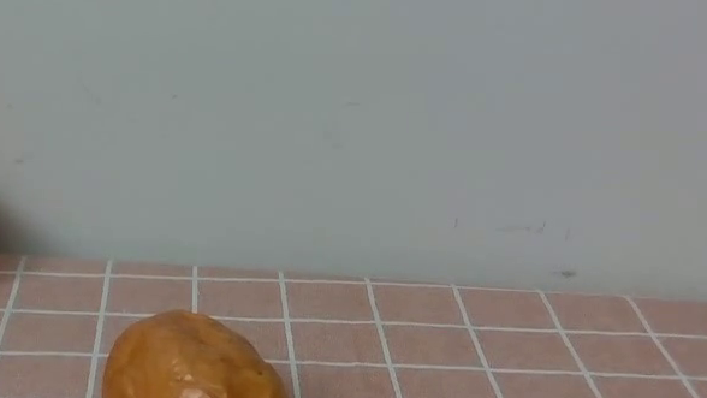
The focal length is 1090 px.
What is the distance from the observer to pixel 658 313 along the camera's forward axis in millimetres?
633

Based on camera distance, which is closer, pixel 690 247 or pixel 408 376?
pixel 408 376

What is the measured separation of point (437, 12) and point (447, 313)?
0.162 metres

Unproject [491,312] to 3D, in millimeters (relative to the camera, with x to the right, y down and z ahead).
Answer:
(75, 62, 612)

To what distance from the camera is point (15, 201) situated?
0.593 m

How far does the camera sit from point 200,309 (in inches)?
22.84

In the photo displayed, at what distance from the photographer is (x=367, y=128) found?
59.8 centimetres

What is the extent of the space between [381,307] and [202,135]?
13.7cm

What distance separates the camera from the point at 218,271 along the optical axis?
2.036 feet

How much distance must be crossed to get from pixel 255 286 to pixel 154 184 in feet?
0.265

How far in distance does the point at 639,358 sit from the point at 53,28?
1.137 ft

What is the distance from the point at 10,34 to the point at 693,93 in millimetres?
363

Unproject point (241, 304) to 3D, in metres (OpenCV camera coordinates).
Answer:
(-0.061, 0.058, 0.589)

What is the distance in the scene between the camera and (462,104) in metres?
0.599

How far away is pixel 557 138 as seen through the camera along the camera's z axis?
0.616 meters

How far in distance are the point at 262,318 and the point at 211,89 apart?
0.125 meters

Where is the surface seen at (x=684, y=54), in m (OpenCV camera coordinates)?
(0.172, -0.075, 0.603)

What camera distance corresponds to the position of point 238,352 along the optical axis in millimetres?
440

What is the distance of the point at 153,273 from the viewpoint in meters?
0.612
